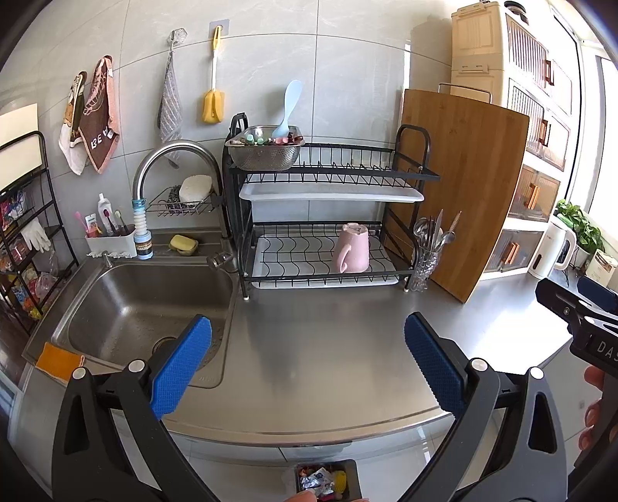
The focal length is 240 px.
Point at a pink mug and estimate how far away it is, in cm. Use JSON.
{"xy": [350, 253], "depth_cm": 54.8}
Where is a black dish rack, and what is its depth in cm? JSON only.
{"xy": [294, 251], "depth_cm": 64.6}
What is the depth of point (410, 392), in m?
0.348
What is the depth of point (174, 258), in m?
0.668
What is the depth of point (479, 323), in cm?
47.4
